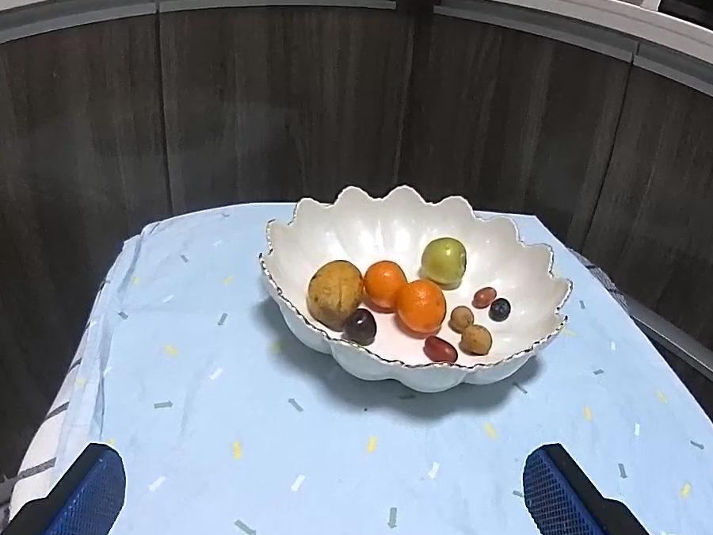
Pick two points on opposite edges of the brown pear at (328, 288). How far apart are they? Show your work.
True size ≈ 5.0 cm
Edge pixels: (312, 276), (357, 308)
Size in the image = sqrt((357 - 312)^2 + (308 - 276)^2) = 55 px
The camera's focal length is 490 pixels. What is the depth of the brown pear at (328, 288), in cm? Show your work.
Distance from the camera = focal length * true size / size in the image = 490 * 5.0 / 55 = 44.5 cm
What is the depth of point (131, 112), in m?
0.531
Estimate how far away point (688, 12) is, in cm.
49.2
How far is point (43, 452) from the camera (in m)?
0.310
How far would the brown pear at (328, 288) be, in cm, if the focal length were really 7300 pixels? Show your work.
Distance from the camera = focal length * true size / size in the image = 7300 * 5.0 / 55 = 663.6 cm
